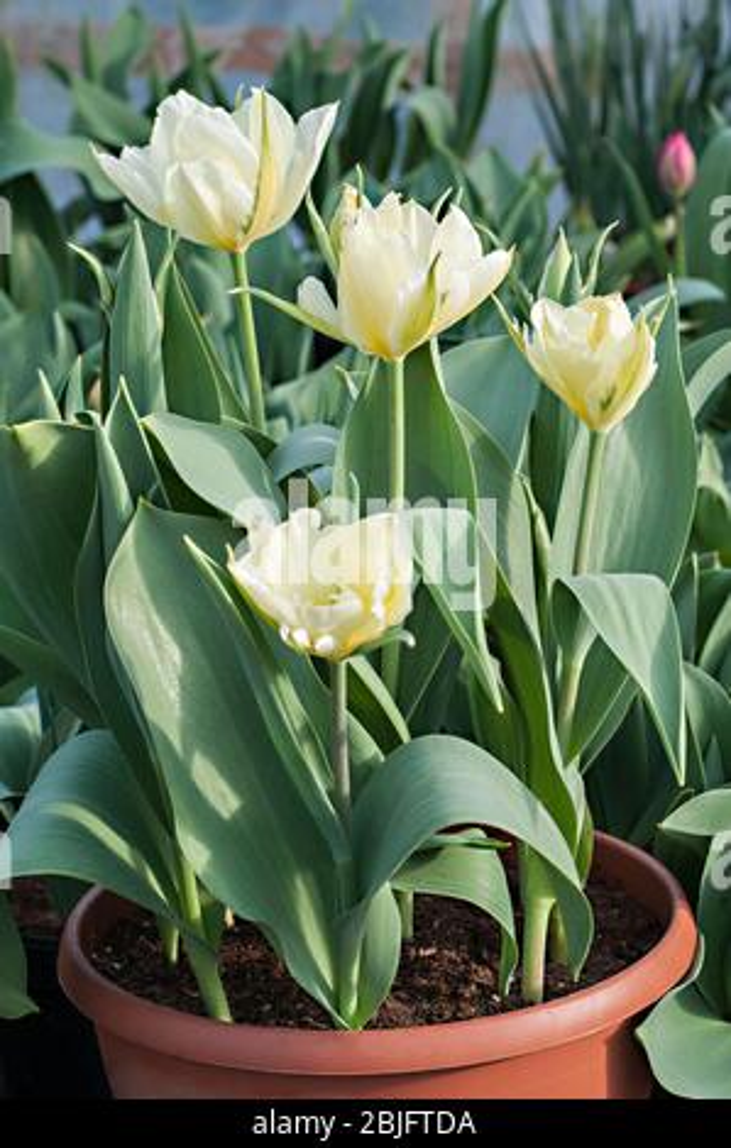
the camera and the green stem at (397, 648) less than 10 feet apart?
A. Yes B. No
A
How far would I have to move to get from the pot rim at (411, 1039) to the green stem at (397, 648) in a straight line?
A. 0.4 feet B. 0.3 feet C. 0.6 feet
C
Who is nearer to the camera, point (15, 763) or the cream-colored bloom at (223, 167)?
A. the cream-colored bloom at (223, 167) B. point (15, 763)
A
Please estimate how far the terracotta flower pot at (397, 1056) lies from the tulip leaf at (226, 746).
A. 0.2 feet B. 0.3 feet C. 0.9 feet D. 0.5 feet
D
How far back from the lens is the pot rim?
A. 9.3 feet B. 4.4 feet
B
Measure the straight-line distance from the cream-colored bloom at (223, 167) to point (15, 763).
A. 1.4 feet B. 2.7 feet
A
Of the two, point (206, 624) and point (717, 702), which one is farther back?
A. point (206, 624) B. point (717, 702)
B
